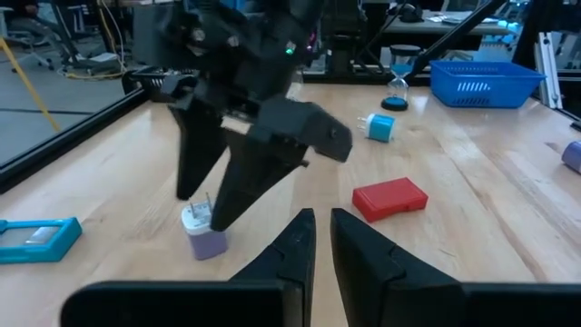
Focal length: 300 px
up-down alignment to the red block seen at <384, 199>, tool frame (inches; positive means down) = 2.5
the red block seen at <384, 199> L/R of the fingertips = right
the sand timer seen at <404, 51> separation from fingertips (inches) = 17.1
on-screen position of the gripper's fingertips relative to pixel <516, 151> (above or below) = below
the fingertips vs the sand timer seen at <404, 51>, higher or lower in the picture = lower
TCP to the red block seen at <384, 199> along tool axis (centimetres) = 14.5
